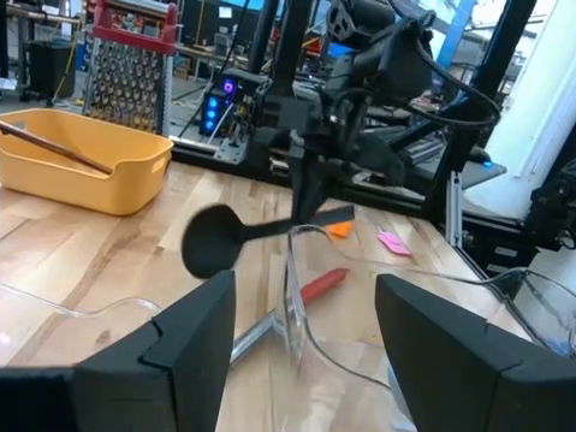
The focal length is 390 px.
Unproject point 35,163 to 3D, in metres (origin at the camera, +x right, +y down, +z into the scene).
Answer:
(-0.309, -0.065, 0.460)

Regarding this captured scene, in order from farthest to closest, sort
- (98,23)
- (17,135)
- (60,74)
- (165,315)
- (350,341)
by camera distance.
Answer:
(60,74), (98,23), (17,135), (350,341), (165,315)

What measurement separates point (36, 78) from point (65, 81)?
233mm

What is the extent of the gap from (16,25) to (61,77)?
0.719 m

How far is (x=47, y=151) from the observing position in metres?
0.541

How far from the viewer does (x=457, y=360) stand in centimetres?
6.9

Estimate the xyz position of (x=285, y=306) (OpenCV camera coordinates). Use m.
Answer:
(-0.003, 0.093, 0.402)

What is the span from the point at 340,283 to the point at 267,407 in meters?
0.220

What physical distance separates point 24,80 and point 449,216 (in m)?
3.961

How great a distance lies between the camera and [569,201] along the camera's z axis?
2.730ft

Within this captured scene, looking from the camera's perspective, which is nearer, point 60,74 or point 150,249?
point 150,249

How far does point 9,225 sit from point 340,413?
15.43 inches

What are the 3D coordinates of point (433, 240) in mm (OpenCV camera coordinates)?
(258, 43, 703)

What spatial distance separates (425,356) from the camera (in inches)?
3.17

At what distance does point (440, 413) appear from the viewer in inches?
2.96

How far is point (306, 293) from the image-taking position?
435mm

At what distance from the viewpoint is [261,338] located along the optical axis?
1.160ft

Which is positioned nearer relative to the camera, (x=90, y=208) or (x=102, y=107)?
(x=90, y=208)

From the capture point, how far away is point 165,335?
6.8 cm

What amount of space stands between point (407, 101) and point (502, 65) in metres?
0.436

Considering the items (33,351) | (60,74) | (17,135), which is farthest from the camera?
(60,74)

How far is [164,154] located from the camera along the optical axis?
52.9cm

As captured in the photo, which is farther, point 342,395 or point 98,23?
point 98,23
